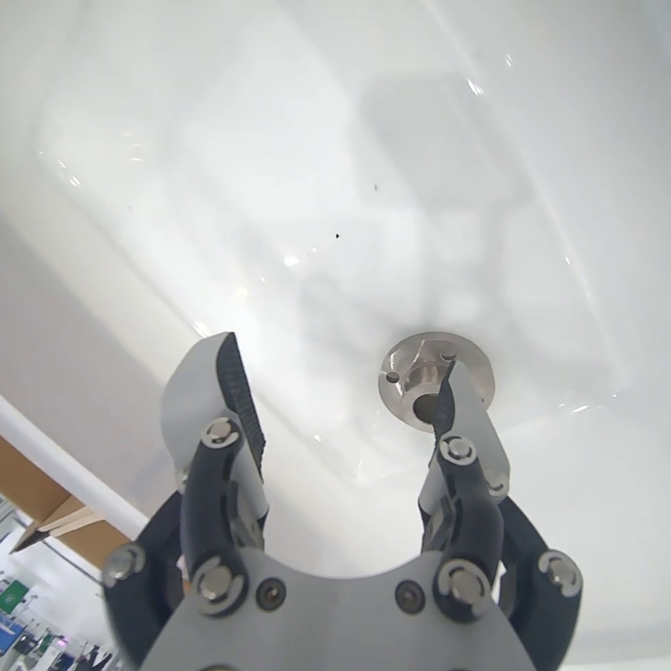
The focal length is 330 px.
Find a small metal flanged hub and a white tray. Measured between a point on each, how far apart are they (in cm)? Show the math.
Small metal flanged hub: pixel (406, 381), depth ~ 15.2 cm
White tray: pixel (391, 172), depth ~ 12.4 cm
Gap in the image plane ~ 8.2 cm
Depth gap = 15.2 - 12.4 = 2.8 cm
Straight-line distance = sqrt(gap in the image plane**2 + depth gap**2) = sqrt(8.2**2 + 2.8**2) = 8.7 cm
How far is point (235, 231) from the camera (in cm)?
15.4
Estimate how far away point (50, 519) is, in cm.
29.4
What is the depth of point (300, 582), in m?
0.060
